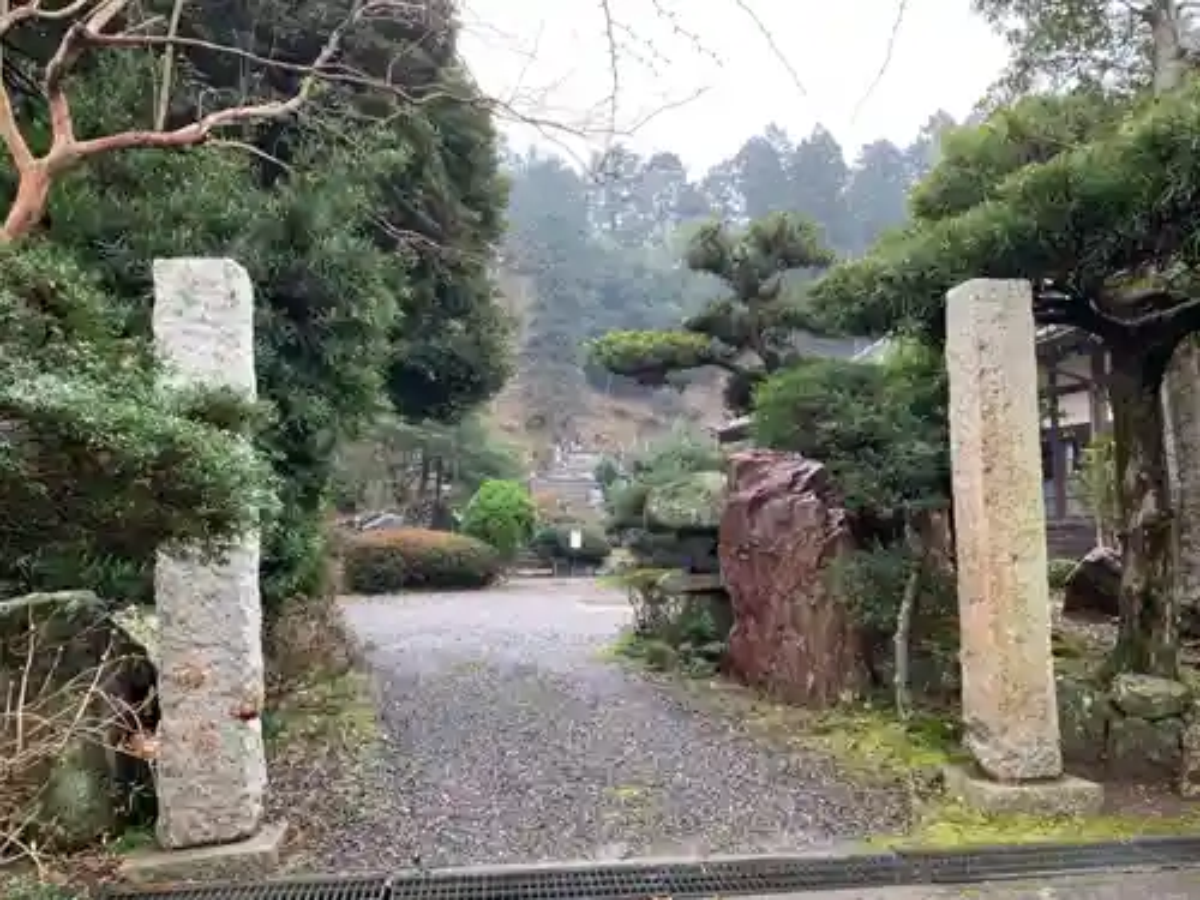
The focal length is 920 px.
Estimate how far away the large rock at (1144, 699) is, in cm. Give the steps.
Opposite edges: (1109, 691), (1188, 702)
True span: about 32.1 cm
Apparent span = sqrt((1188 - 1109)^2 + (702 - 691)^2) = 80 px
Distance from the camera = focal length * true span / apparent span = 920 * 32.1 / 80 = 369.1 cm
